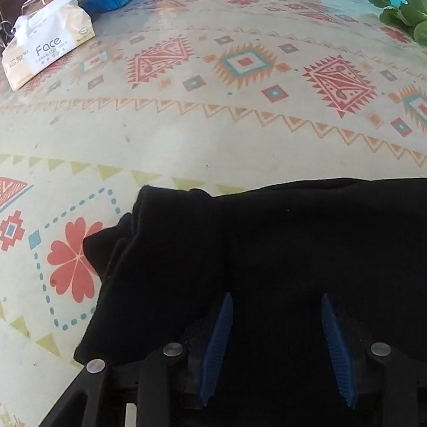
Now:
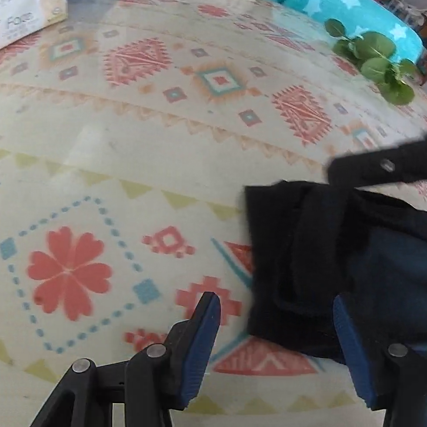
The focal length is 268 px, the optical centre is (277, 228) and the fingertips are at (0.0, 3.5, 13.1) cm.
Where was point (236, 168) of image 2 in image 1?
[254, 146]
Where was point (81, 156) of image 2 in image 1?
[100, 153]
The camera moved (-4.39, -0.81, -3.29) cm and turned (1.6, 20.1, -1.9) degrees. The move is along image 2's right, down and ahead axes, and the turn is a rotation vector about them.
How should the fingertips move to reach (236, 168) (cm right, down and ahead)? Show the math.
In image 1: (254, 146)
Lens distortion: small
Corrected for the turn = (254, 146) rotated by (-1.6, -20.1, 1.9) degrees = (156, 144)
Shift in x = 156 - 236 = -80 px
Pixels from centre = 156 - 277 = -121 px
Depth = (focal length × move right - pixels from centre × move ahead) / shift = (268 × (-4.39) - (-121) × (-3.29)) / (-80) = (-1176.52 - 398.09) / (-80) = -1574.61 / (-80) = 19.7 cm
Right of the camera = (x - centre x) × depth / focal length = (236 - 277) × 19.7 / 268 = -3.0 cm
Down from the camera = (y - centre y) × depth / focal length = (168 - 228) × 19.7 / 268 = -4.4 cm
From the fingertips = (right, down, depth) - fingertips = (-3.0, -4.4, 19.7) - (0.0, 3.5, 13.1) = (-3.0, -7.9, 6.6) cm
If I closed now, would that point be between the fingertips? no
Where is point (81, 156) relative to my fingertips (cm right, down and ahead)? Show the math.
In image 1: (100, 153)
Lens distortion: large, but it has little effect on this depth
Corrected for the turn = (100, 153) rotated by (-1.6, -20.1, 1.9) degrees = (-78, 123)
Shift in x = -78 - 81 = -159 px
Pixels from centre = -78 - 277 = -355 px
Depth = (focal length × move right - pixels from centre × move ahead) / shift = (268 × (-4.39) - (-355) × (-3.29)) / (-159) = (-1176.52 - 1167.95) / (-159) = -2344.47 / (-159) = 14.7 cm
Right of the camera ≈ -13.8 cm
Down from the camera ≈ -5.2 cm
From the fingertips = (right, down, depth) - fingertips = (-13.8, -5.2, 14.7) - (0.0, 3.5, 13.1) = (-13.8, -8.7, 1.6) cm
If I closed now, would that point be between the fingertips? no
